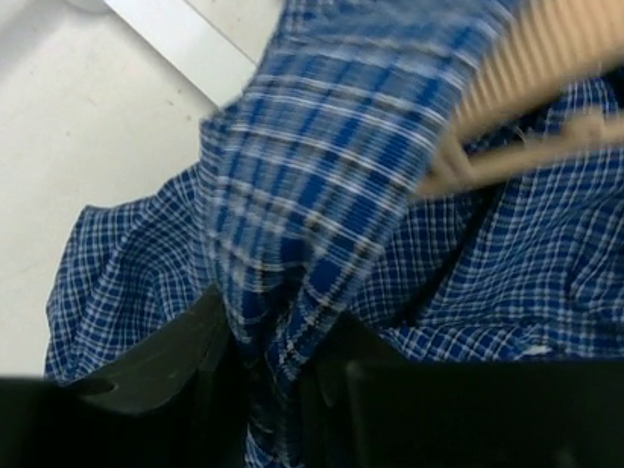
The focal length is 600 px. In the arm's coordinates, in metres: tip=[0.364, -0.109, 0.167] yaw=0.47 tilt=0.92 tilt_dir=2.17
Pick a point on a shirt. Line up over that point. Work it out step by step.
Shirt: at (307, 215)
Where the gripper would land: (339, 245)
Gap right in the picture ≈ 0.017 m, ignoring height (the point only appears left of the landing spot because of the viewpoint)
Gap up in the picture ≈ 0.014 m
Picture right, in the arm's axes = (cos(yaw), sin(yaw)) = (cos(0.47), sin(0.47)) = (0.892, 0.453)
Picture up, in the arm's axes = (-sin(yaw), cos(yaw)) = (-0.453, 0.892)
Move = gap right · picture right + gap up · picture up = 0.017 · (0.892, 0.453) + 0.014 · (-0.453, 0.892) = (0.009, 0.020) m
Goal = tip + move = (0.364, -0.109) + (0.009, 0.020) = (0.373, -0.089) m
Length of the move = √(0.009² + 0.020²) = 0.022 m
Lined up before moving (within 0.02 m)? 0.022 ≥ 0.02, so no
